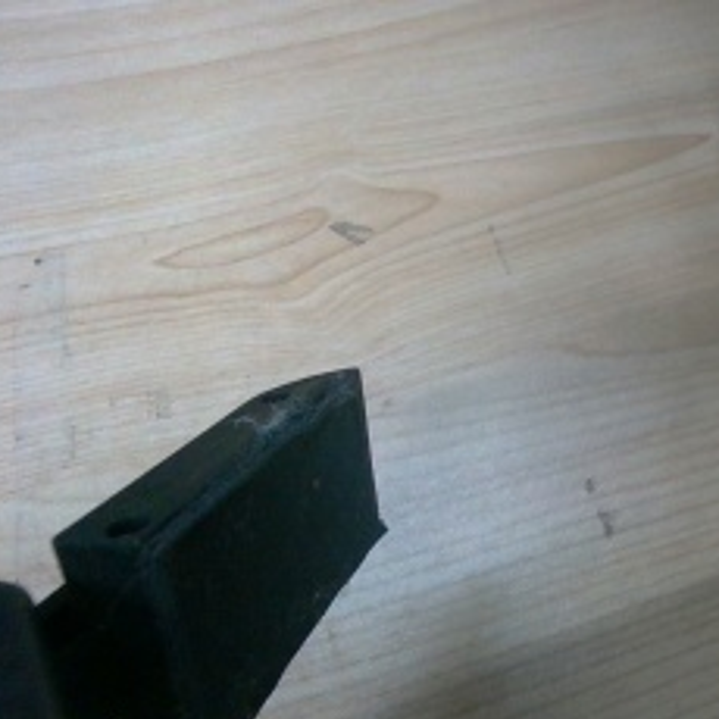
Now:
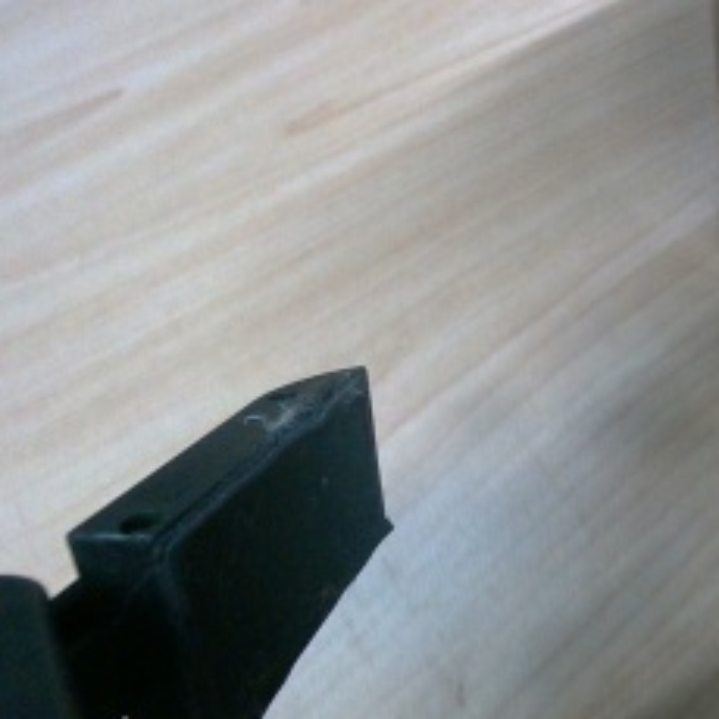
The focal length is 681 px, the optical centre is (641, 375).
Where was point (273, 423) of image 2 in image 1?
on the gripper
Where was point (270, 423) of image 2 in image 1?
on the gripper
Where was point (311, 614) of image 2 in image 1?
on the gripper
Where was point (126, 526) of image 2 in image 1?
on the gripper
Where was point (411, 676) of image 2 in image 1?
out of view
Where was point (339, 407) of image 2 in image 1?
on the gripper
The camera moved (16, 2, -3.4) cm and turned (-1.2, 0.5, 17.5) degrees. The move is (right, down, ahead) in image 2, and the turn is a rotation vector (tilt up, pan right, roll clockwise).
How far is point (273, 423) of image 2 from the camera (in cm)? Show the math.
Match in image 1: it moves with the camera, so can't triangulate
Estimated depth ≈ 7.2 cm
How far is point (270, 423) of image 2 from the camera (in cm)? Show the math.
Match in image 1: it moves with the camera, so can't triangulate
Estimated depth ≈ 7.2 cm
